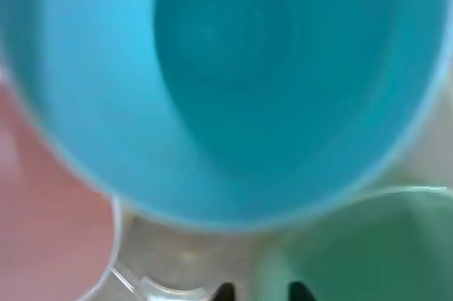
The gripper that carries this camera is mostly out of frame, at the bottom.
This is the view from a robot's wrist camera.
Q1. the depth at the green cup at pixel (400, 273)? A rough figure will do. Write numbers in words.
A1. nineteen centimetres

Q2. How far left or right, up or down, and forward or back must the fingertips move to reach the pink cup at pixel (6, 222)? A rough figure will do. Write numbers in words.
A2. seven centimetres left, two centimetres up, one centimetre forward

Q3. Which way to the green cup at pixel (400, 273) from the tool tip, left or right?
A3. right

